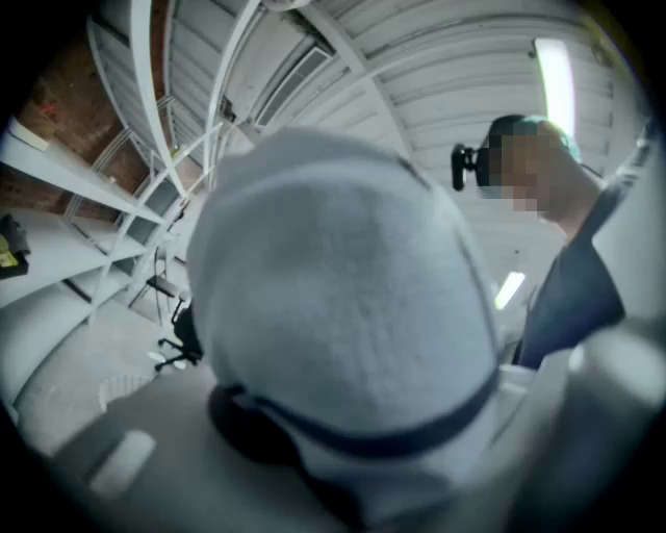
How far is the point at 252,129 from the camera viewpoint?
5.785 feet

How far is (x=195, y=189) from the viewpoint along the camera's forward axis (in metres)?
3.375

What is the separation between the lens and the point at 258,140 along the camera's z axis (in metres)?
1.867

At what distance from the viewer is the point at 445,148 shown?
104.5 centimetres

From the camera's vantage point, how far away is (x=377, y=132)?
4.135 feet
